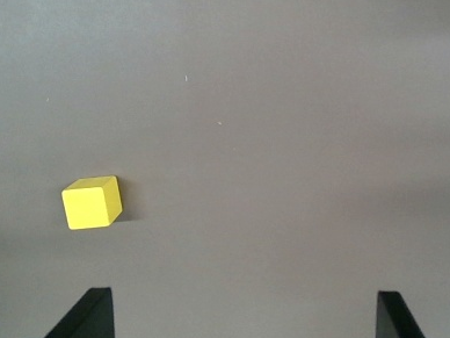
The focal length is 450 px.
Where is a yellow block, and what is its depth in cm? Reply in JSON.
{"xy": [92, 200], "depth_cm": 51.7}
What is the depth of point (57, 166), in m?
0.564
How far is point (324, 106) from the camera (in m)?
0.548
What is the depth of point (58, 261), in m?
0.590
